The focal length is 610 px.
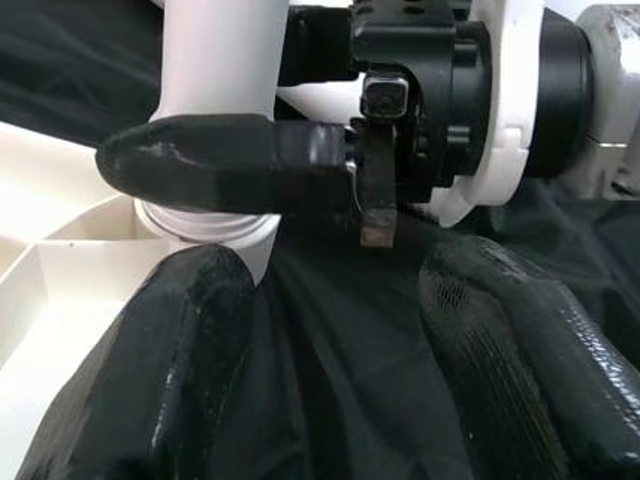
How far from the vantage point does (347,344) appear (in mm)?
197

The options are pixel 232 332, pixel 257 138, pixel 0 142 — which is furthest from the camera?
pixel 0 142

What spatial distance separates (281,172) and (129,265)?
0.193 ft

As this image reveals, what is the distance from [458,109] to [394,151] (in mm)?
19

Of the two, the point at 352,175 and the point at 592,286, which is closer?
the point at 352,175

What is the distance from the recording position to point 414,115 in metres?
0.154

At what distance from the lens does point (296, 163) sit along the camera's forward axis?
5.57 inches

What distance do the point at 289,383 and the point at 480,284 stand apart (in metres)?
0.117

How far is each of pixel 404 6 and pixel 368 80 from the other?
2.5cm

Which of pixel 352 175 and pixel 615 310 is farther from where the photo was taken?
pixel 615 310

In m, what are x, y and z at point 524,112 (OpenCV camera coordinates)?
(0.049, -0.031, 0.151)

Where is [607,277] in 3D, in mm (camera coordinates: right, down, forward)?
(119, 15, 261)

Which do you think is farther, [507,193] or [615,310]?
[615,310]

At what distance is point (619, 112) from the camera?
0.512ft

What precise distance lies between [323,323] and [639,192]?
9.9 cm

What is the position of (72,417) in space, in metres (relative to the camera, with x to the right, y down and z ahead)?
(-0.025, 0.018, 0.060)

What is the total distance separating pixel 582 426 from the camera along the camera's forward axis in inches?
2.33

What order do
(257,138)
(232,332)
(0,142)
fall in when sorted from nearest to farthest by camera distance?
(232,332) < (257,138) < (0,142)

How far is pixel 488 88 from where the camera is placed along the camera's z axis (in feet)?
0.503

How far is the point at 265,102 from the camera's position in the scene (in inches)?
6.17

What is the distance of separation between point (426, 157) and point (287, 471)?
92mm

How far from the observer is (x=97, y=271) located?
0.171 m

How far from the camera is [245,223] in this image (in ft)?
0.541
